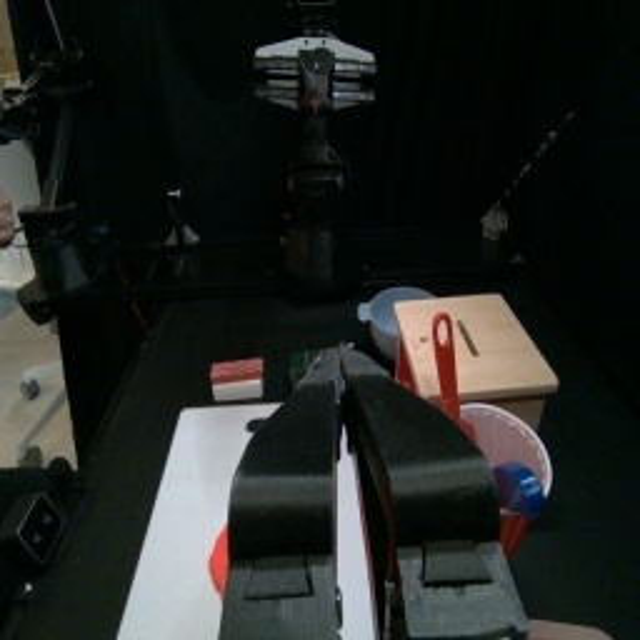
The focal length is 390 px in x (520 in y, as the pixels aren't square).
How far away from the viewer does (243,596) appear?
6.7 centimetres

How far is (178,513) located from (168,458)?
0.259 ft

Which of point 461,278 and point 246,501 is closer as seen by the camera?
point 246,501

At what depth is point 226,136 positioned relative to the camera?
0.883 meters

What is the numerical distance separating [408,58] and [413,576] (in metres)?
0.921

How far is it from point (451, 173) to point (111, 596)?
2.914 feet

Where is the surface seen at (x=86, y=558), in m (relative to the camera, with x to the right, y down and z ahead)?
(-0.260, 0.199, 0.429)

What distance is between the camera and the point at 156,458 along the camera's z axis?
1.740 feet

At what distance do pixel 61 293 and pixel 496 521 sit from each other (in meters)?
0.864

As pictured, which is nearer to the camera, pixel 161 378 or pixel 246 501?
pixel 246 501

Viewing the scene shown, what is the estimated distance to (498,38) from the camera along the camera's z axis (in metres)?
0.838

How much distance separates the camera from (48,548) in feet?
1.400

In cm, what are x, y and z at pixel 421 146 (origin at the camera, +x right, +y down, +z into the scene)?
(23.0, -29.9, 91.0)

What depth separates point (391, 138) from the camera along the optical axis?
0.904m

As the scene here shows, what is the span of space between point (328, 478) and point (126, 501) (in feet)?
1.634

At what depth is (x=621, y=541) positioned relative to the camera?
0.421 metres

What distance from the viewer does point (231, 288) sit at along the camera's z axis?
2.779 ft

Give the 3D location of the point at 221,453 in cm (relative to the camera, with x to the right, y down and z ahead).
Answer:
(-13.7, 13.9, 53.4)

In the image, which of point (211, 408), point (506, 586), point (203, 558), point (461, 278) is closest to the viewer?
point (506, 586)

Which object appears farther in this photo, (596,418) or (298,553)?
(596,418)

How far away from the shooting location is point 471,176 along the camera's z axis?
942 mm

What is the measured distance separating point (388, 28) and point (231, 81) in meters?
0.348

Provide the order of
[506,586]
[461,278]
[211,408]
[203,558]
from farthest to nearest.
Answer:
[461,278]
[211,408]
[203,558]
[506,586]
